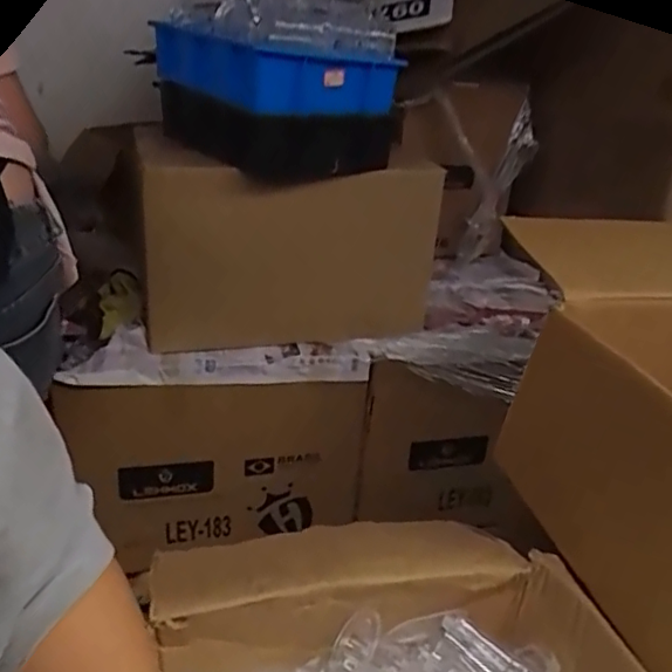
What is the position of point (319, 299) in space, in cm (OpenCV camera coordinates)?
(-2.8, -6.0, 106.1)

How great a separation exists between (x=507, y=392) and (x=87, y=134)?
3.762 ft

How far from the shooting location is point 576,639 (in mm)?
596

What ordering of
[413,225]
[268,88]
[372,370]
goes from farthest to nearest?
[372,370] > [413,225] > [268,88]

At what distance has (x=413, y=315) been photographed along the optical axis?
1184 mm

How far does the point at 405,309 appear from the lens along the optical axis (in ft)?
3.750

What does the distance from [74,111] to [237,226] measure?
32.37 inches

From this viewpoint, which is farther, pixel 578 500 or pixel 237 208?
pixel 237 208

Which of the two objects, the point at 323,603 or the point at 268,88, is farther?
the point at 268,88

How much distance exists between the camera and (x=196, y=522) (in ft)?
3.921

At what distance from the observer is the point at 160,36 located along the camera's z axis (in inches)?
43.71

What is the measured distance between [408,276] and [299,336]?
21.0cm

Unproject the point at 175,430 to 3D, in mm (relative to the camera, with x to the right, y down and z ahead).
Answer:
(-273, 160, 1106)

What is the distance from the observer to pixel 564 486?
0.634 m

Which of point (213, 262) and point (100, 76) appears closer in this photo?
point (213, 262)

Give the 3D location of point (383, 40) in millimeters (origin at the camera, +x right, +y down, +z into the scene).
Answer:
(71, -440, 968)

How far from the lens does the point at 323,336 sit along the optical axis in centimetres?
111.9

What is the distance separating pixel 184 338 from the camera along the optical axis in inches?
42.66

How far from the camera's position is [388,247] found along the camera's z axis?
1.035 m

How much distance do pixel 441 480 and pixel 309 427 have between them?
0.313 m

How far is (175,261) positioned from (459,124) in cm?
77.1

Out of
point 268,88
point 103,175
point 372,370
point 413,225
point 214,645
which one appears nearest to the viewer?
point 214,645

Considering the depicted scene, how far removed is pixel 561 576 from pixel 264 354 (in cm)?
62.8
